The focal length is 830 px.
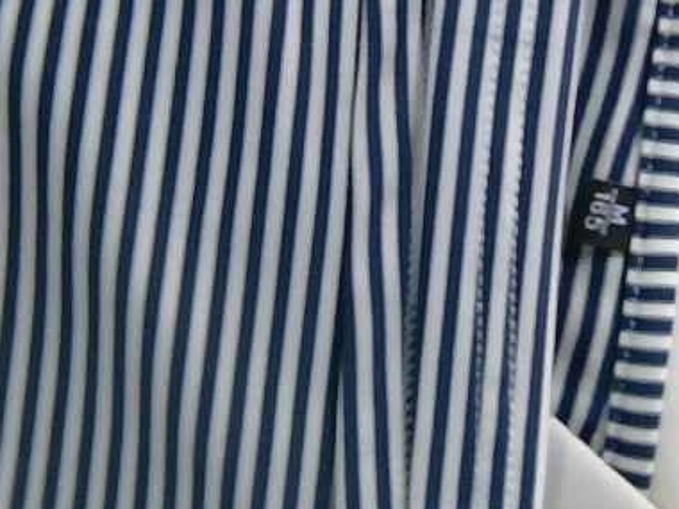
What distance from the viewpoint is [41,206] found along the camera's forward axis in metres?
0.17

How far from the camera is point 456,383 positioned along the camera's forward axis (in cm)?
16.1

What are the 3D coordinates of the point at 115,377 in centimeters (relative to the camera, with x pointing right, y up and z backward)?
(-4.4, -2.4, -16.7)

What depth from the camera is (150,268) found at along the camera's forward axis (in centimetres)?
16.5

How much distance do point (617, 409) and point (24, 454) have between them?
0.12m

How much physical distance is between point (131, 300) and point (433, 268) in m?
0.06

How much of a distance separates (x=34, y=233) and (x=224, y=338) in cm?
4.2

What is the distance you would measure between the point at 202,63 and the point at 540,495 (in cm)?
10.8

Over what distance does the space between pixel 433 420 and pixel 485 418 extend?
0.033 feet

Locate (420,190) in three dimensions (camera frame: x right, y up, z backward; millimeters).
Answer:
(16, 13, -160)

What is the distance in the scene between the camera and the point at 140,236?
6.49 inches

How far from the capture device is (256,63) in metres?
0.16

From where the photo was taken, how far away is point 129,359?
166mm

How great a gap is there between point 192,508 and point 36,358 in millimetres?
43

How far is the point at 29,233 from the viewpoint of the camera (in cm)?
16.6

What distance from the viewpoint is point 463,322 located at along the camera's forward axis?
6.31 inches

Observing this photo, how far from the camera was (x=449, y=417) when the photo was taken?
16.1 centimetres

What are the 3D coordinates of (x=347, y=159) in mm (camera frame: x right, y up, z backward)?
(2, 19, -164)
